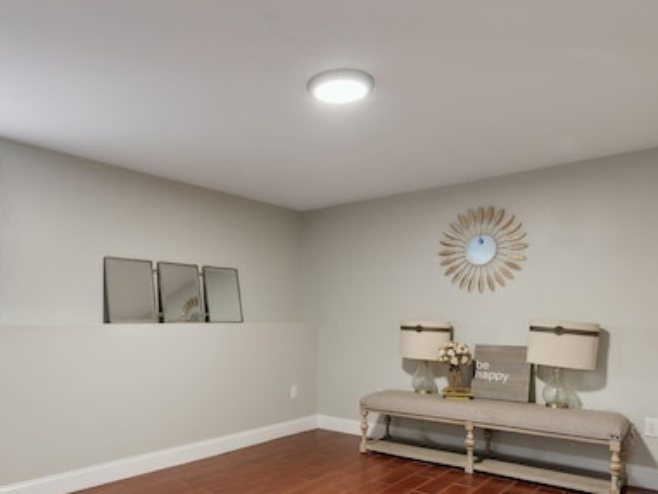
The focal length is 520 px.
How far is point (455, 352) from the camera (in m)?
4.211
